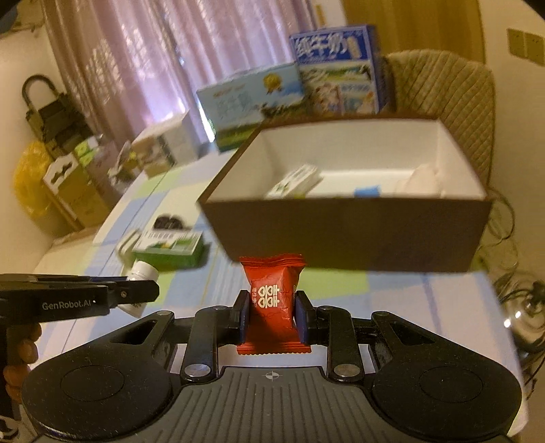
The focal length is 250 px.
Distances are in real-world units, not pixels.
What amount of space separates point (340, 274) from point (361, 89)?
19.64 inches

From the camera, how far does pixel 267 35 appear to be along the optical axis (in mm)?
1157

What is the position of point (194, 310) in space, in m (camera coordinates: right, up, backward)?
(-0.109, -0.105, -0.338)

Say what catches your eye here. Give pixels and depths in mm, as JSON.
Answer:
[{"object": "red candy packet", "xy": [272, 296], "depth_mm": 132}, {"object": "brown box", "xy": [347, 235], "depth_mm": 272}, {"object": "padded chair", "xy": [442, 89], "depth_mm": 550}]

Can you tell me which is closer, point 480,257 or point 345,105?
point 480,257

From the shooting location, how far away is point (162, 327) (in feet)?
0.255

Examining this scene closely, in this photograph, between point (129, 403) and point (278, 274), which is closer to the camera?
point (129, 403)

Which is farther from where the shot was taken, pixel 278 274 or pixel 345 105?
pixel 345 105

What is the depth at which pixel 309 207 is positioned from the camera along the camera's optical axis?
260 millimetres

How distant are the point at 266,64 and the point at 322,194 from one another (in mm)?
1300

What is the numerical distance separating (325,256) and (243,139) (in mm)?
502

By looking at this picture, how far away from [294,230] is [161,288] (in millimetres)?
247

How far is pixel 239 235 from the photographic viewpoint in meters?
0.329

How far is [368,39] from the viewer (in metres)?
0.432

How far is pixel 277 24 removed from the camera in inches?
43.09

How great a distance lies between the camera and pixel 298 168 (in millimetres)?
510

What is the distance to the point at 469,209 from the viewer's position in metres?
0.194

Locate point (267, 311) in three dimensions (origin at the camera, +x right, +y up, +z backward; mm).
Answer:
(-2, -39, -128)
